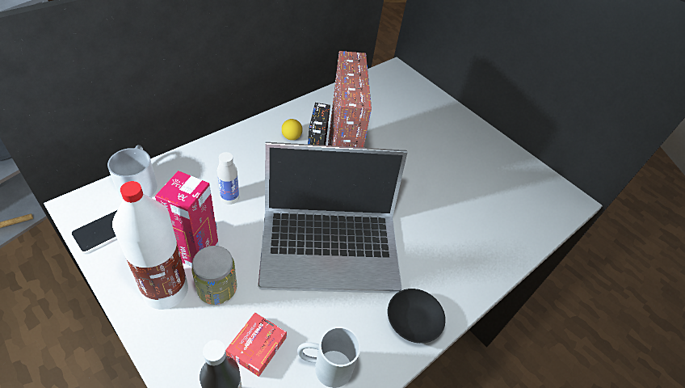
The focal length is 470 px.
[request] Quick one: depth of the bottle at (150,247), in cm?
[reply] 76.7 centimetres or so.
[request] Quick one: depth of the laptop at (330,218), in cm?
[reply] 109.7 centimetres or so.
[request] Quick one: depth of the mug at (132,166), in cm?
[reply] 110.9 centimetres or so.
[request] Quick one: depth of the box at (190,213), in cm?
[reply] 84.4 centimetres or so.
